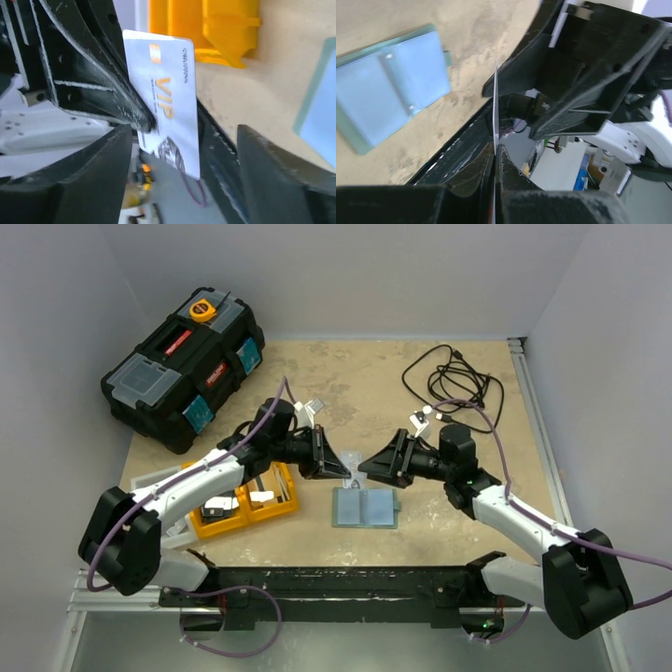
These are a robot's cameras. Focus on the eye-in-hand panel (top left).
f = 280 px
Query: Current distance from fingertips to the whitish credit card located at (164, 98)?
Result: Looks like 2.4 centimetres.
